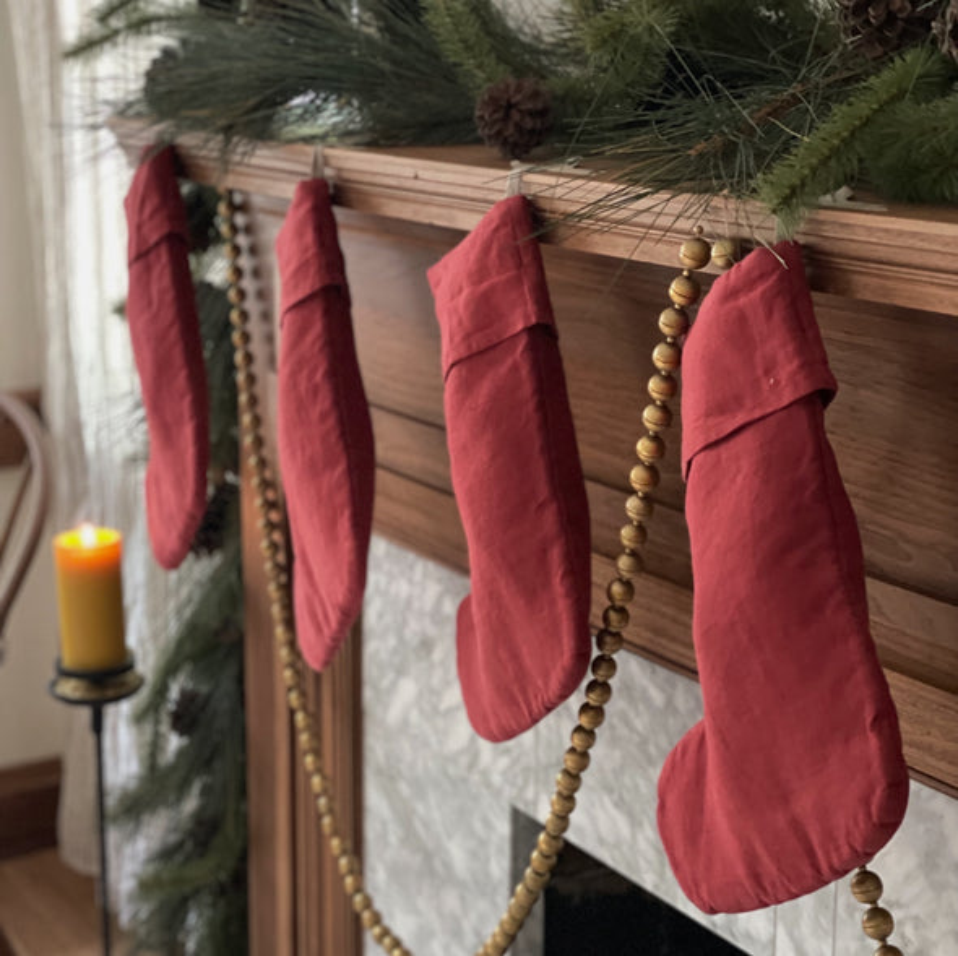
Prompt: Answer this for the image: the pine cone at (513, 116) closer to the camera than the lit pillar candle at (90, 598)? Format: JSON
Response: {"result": true}

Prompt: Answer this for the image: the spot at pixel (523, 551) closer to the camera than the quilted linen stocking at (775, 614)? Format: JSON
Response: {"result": false}

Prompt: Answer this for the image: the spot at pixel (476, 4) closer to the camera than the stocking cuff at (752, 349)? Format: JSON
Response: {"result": false}

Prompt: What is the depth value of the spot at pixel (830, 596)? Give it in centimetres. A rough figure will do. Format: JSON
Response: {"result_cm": 146}

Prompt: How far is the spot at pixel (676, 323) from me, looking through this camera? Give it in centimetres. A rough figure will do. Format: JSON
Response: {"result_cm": 164}

